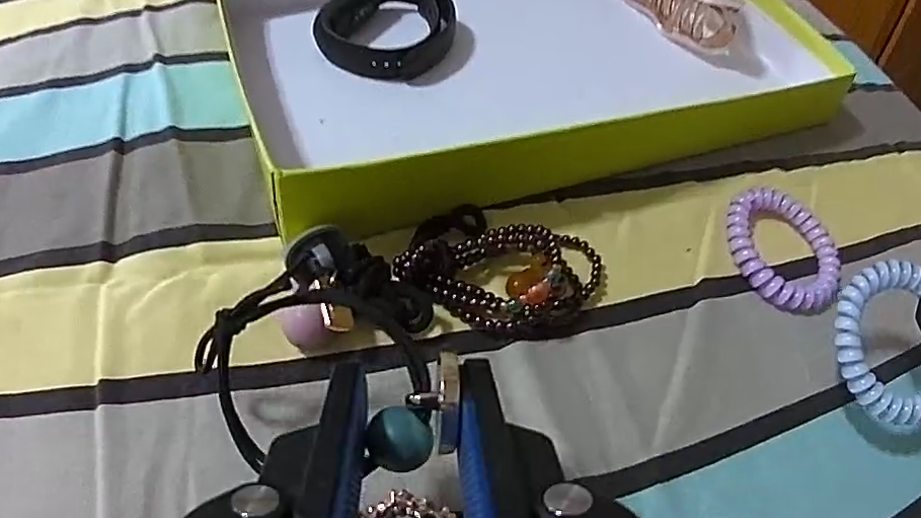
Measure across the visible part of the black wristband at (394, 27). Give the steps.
True size ≈ 5.8 cm
Opposite edges: (313, 29), (454, 27)
Size in the image = √((454 - 313)² + (29 - 27)²) = 141 px
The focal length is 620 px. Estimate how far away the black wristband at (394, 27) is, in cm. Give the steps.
Depth = focal length · true size / size in the image = 620 · 5.8 / 141 = 25.5 cm
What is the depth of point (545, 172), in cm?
20.4
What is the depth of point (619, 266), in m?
0.197
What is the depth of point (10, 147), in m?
0.215
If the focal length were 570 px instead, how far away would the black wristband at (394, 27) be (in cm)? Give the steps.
Depth = focal length · true size / size in the image = 570 · 5.8 / 141 = 23.4 cm
